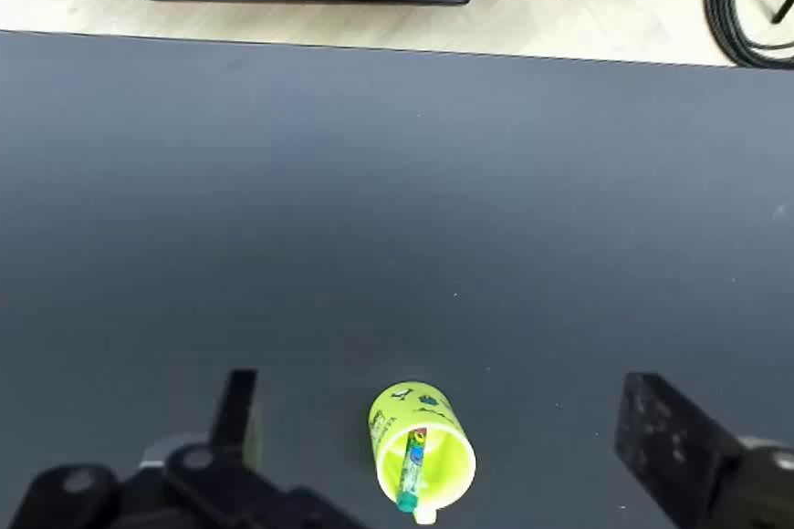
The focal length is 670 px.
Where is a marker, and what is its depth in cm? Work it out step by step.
Pixel: (413, 452)
Opposite edges: (405, 512), (416, 429)
Span in pixels = √((416 - 405)² + (512 - 429)²) = 84 px
Real span ≈ 7.5 cm
Depth = focal length · real span / span in pixels = 670 · 7.5 / 84 = 59.8 cm
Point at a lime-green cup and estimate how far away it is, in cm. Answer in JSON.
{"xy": [410, 407], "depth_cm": 62.2}
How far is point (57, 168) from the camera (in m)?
0.596
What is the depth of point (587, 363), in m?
0.665
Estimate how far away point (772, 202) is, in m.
0.621
